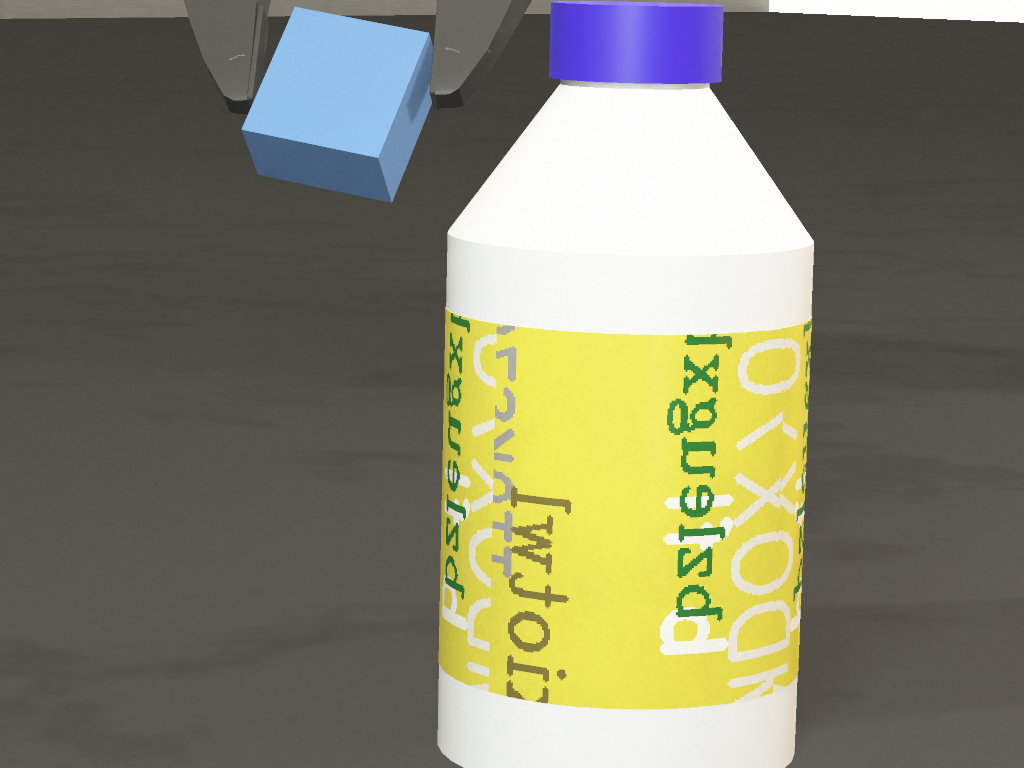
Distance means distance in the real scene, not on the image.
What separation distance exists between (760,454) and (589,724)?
54 mm

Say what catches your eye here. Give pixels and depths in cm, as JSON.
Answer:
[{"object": "block", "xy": [341, 104], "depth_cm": 61.7}]

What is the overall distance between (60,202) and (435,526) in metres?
0.862

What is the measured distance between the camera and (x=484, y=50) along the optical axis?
0.626 metres

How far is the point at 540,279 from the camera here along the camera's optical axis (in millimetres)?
496

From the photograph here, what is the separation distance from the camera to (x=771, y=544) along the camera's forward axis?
0.510 metres

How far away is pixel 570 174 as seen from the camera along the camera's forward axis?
19.72 inches

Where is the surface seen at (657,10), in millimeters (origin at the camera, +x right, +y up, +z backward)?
(25, 63, -502)

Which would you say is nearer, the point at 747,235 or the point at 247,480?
the point at 747,235

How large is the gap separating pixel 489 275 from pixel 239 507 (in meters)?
0.258

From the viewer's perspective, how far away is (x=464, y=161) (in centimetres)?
189.7

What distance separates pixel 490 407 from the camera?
50.6 cm

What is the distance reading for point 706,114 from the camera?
50.9 cm

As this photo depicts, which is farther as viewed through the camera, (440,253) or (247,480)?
(440,253)

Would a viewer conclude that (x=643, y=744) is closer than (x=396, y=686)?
Yes

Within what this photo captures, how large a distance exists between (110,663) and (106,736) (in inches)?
2.12

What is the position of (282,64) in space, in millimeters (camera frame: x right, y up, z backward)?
(-48, 67, -624)

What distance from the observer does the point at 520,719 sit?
0.508 metres
